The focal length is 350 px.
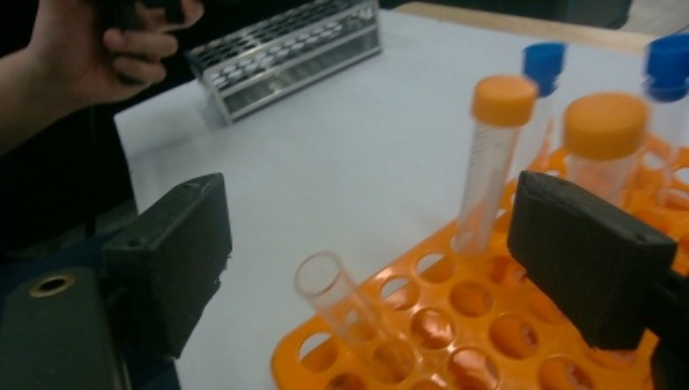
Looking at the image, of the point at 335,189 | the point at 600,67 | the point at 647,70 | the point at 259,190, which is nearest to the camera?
the point at 647,70

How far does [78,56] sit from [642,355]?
0.43 metres

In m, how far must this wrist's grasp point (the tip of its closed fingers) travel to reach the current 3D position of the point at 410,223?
0.15

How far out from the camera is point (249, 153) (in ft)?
1.25

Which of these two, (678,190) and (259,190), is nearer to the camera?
(678,190)

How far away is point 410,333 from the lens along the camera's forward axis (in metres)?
0.15

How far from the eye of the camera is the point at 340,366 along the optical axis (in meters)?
0.15

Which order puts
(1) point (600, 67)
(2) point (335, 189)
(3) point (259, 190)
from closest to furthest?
1. (2) point (335, 189)
2. (3) point (259, 190)
3. (1) point (600, 67)

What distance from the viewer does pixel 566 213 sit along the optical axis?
76 mm

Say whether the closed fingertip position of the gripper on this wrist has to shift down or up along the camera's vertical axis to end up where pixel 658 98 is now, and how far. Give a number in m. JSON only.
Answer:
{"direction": "up", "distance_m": 0.042}

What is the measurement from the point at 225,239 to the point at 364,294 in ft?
0.30

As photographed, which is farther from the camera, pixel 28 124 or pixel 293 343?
pixel 28 124

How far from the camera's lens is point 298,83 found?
18.08 inches

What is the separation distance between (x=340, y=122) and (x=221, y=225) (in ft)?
1.02

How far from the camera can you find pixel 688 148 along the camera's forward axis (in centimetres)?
19.1

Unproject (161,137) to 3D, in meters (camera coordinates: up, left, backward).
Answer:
(0.074, 0.236, -0.456)

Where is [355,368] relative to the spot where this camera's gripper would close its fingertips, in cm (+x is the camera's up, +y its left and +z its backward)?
(-6.5, 0.4, -3.3)

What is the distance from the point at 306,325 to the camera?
0.535ft

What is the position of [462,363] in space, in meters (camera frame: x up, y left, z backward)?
(-0.068, -0.048, -0.141)

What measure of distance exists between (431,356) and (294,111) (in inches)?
13.61

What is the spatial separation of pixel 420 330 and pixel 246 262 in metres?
0.15

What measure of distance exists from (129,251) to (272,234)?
0.733 ft

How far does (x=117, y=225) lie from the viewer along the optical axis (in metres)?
1.31

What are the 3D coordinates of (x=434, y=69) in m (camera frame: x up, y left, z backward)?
(0.154, -0.112, -0.433)

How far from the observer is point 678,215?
0.16 metres

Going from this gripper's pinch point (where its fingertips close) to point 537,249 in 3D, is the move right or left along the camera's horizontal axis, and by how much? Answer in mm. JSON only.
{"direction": "right", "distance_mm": 38}

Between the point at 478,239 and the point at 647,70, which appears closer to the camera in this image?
the point at 647,70
